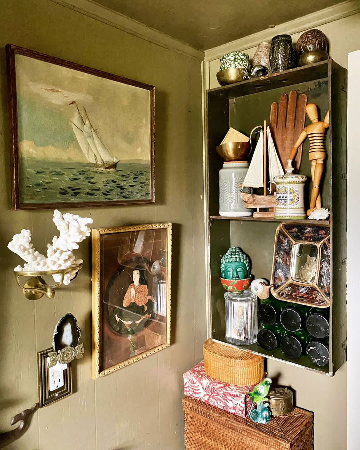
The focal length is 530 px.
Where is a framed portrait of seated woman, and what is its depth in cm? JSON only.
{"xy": [129, 295], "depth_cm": 145.9}
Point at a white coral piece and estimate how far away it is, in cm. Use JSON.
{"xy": [54, 250], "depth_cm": 122.5}
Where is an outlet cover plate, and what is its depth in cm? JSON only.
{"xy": [52, 380], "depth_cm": 131.9}
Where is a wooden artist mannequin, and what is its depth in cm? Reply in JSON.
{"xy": [313, 151], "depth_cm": 142.4}
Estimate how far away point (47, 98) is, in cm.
127.6
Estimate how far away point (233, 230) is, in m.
1.701
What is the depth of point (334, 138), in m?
1.360
